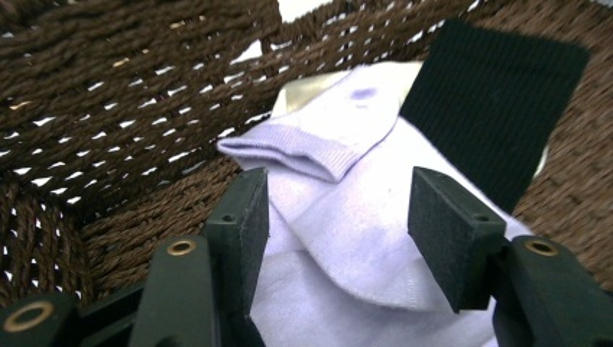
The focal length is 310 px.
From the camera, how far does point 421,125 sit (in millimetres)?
163

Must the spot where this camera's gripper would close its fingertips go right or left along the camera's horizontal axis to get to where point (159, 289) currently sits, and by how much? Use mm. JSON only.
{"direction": "left", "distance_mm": 36}

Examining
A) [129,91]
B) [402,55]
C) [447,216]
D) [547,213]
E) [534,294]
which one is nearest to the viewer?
[534,294]

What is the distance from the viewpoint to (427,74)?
170 millimetres

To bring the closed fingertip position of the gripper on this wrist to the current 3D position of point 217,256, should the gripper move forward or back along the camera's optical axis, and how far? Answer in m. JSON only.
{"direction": "back", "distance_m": 0.043}

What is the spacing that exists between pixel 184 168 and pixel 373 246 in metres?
0.130

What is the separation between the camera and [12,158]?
135mm

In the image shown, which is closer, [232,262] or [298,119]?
[232,262]

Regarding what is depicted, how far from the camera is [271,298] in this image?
0.112m

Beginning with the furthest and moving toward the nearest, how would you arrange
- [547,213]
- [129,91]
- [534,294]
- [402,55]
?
[402,55], [547,213], [129,91], [534,294]

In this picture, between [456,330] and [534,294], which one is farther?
[456,330]

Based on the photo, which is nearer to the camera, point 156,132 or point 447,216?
point 447,216

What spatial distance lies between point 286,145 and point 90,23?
89 millimetres

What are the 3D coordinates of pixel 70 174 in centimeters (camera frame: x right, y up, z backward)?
(-11.9, 0.0, -15.6)

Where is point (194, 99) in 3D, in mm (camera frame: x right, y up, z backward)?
(-57, 38, -160)

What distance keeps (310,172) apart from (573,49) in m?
0.141

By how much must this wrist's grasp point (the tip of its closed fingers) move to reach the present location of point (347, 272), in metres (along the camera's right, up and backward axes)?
(0.006, -0.030, -0.004)

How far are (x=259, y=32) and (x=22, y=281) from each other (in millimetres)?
141

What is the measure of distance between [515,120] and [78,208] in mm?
235

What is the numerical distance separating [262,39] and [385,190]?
9.4cm

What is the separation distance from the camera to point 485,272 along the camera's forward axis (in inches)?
2.83

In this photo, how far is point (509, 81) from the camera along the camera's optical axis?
157 mm

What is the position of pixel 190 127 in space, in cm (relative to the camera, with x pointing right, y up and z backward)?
(-6.4, 2.5, -17.2)

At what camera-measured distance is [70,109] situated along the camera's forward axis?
0.434ft

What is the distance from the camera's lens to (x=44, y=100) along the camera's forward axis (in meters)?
0.125

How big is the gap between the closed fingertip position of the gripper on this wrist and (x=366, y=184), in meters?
0.032

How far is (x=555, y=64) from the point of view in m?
0.152
